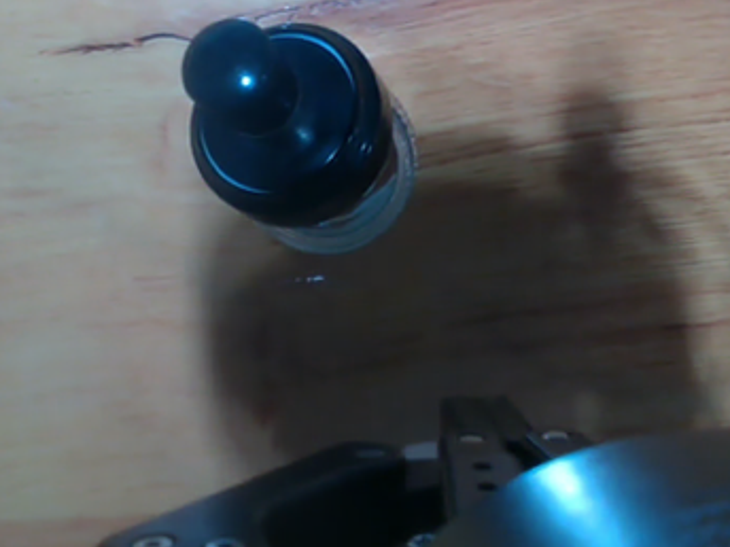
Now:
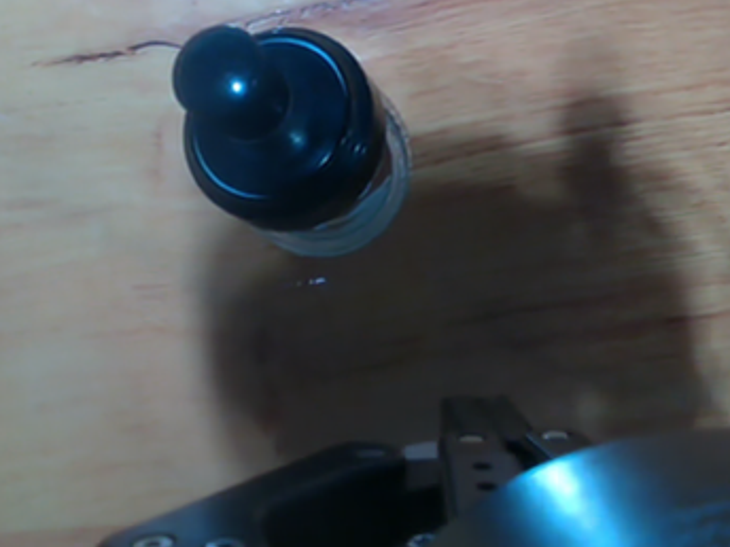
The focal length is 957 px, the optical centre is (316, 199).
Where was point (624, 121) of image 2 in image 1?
[630, 127]
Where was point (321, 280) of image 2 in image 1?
[319, 278]
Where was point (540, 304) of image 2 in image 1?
[540, 307]
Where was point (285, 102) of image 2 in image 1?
[293, 98]
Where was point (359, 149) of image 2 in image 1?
[365, 147]
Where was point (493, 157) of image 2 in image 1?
[498, 159]
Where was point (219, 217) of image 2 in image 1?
[223, 211]
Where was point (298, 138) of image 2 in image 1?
[305, 135]
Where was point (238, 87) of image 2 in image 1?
[247, 82]
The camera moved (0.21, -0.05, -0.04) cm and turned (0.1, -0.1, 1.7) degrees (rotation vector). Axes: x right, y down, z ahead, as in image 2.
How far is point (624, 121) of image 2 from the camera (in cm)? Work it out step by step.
Match in image 1: (630, 127)
Lens distortion: small
With the camera's turn undone = (630, 127) rotated by (-0.1, 0.1, -1.7) degrees = (630, 119)
Disparity in x = 630 - 624 = 6 px, too small to triangulate
Estimated depth ≈ 41.7 cm
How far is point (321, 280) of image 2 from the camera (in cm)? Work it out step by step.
Match in image 1: (319, 278)
Lens distortion: small
With the camera's turn undone = (319, 278) rotated by (-0.1, 0.1, -1.7) degrees = (323, 280)
Disparity in x = 323 - 321 = 2 px, too small to triangulate
Estimated depth ≈ 42.8 cm
